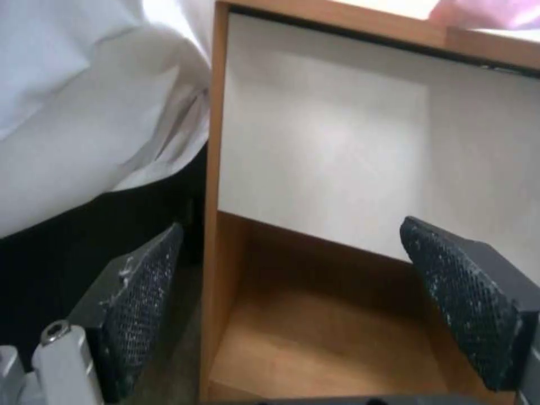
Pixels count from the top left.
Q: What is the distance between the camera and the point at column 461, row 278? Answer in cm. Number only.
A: 9.0
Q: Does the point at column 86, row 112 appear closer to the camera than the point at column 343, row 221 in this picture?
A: Yes.
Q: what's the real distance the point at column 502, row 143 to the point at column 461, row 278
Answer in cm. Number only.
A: 21.3
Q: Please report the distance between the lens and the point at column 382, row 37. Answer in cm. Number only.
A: 21.7
